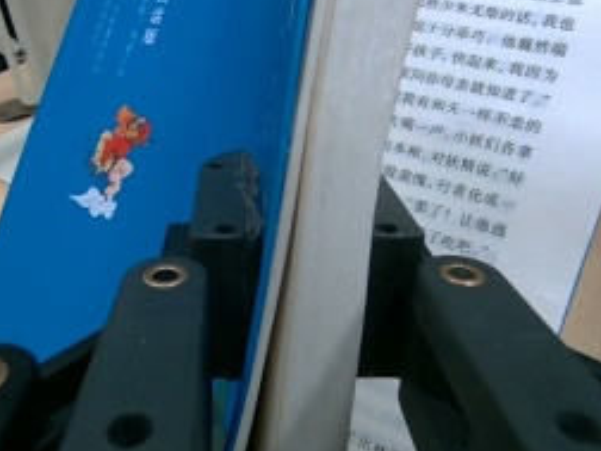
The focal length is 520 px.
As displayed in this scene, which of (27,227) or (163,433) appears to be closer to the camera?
(163,433)

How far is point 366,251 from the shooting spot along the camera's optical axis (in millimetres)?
80

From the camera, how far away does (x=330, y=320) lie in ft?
0.264

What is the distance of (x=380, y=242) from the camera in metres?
0.084

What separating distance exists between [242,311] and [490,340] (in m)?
0.037

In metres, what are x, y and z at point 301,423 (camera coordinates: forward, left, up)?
(0.080, 0.000, -0.030)

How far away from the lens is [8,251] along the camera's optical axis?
6.34 inches

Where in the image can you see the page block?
(342, 163)

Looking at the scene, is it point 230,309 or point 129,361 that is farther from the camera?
point 230,309

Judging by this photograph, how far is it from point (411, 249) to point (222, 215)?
32 mm

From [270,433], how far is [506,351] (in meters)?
0.036

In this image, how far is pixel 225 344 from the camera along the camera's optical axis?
0.084 metres

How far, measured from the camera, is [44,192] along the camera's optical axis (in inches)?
6.51

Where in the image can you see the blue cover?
[139,127]

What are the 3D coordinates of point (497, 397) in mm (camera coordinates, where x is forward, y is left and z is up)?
(57, -20, -18)

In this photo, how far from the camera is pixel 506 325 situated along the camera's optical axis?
0.069 meters

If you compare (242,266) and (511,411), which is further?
(242,266)

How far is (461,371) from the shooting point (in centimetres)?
6.5
